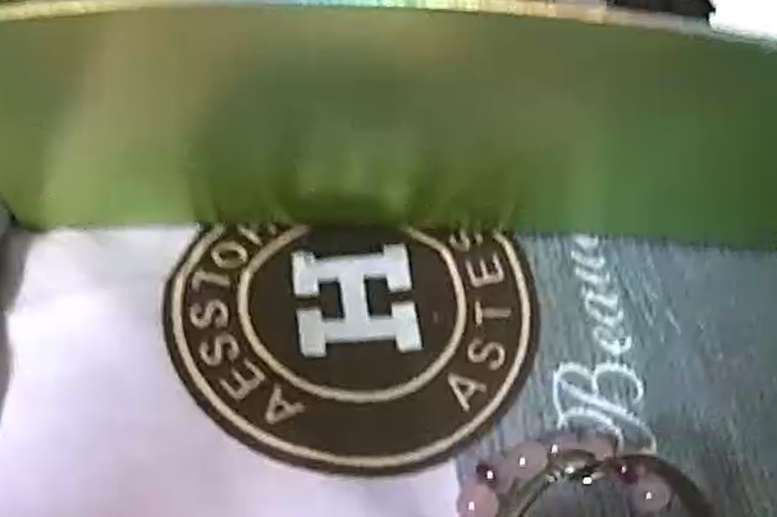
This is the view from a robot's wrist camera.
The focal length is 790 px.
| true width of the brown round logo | 80 millimeters |
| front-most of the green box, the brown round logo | the green box |
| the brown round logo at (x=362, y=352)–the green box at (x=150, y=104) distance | 69 millimeters |
